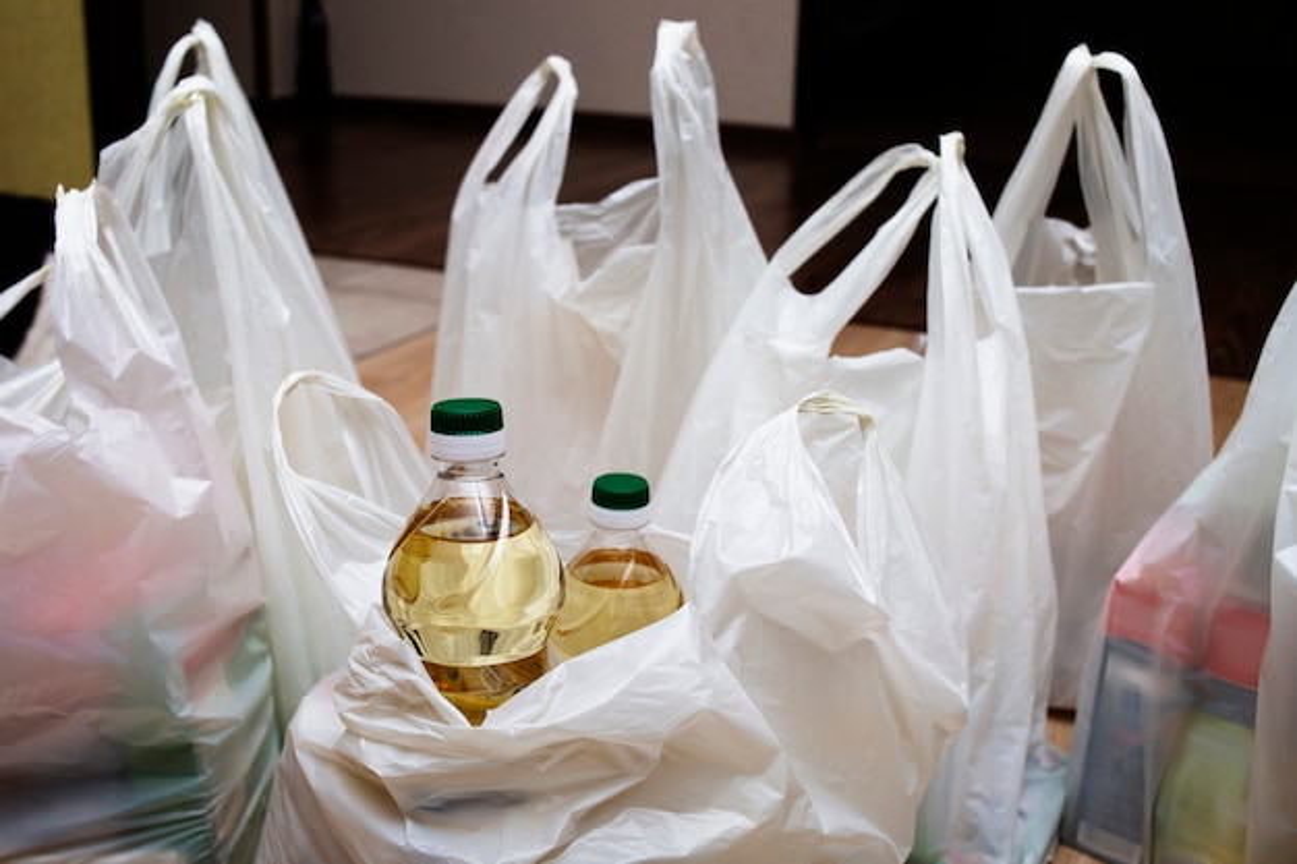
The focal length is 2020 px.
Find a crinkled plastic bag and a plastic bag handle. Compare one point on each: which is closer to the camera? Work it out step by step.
Crinkled plastic bag: pixel (237, 313), depth ≈ 110.4 cm
Plastic bag handle: pixel (311, 490), depth ≈ 99.7 cm
Comparison: 99.7 < 110.4
Closer to the camera: plastic bag handle
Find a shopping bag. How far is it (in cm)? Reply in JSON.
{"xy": [1107, 338], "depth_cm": 121.4}
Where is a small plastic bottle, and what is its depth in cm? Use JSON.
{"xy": [475, 568], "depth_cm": 90.2}
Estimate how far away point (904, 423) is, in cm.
114.0
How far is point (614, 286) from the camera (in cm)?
129.8
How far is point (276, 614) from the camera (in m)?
1.066
